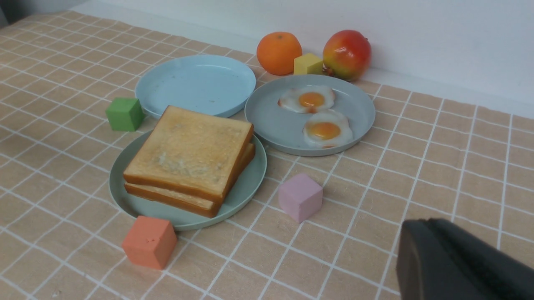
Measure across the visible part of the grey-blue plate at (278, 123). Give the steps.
True span ≈ 18.4 cm
Opposite edges: (245, 115), (375, 115)
Span in pixels = 375 - 245 = 130 px
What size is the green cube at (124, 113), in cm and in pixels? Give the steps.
True span ≈ 4.7 cm
Opposite edges: (124, 131), (125, 98)
Span in pixels = √((125 - 124)² + (131 - 98)²) = 33 px
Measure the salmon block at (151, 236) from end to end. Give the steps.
True span ≈ 5.0 cm
Opposite edges: (138, 265), (160, 219)
Span in pixels = √((160 - 138)² + (265 - 219)²) = 51 px
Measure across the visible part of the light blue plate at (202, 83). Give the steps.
True span ≈ 18.5 cm
Opposite edges: (135, 87), (254, 85)
Span in pixels = √((254 - 135)² + (87 - 85)²) = 119 px
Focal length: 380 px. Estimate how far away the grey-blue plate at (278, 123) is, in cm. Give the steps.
Depth = focal length · true span / span in pixels = 380 · 18.4 / 130 = 53.8 cm
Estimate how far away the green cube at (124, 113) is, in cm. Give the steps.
Depth = focal length · true span / span in pixels = 380 · 4.7 / 33 = 54.1 cm
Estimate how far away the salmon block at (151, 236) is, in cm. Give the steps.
Depth = focal length · true span / span in pixels = 380 · 5.0 / 51 = 37.3 cm
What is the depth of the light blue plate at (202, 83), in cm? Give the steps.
Depth = focal length · true span / span in pixels = 380 · 18.5 / 119 = 59.1 cm
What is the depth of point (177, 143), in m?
0.45
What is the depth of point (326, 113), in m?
0.55
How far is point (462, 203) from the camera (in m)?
0.43
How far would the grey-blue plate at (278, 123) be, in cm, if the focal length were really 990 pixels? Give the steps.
Depth = focal length · true span / span in pixels = 990 · 18.4 / 130 = 140.1 cm
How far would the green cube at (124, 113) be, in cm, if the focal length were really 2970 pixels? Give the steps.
Depth = focal length · true span / span in pixels = 2970 · 4.7 / 33 = 423.0 cm
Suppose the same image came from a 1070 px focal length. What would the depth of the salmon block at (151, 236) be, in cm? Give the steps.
Depth = focal length · true span / span in pixels = 1070 · 5.0 / 51 = 104.9 cm
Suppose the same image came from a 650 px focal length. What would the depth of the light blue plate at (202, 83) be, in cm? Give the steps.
Depth = focal length · true span / span in pixels = 650 · 18.5 / 119 = 101.1 cm
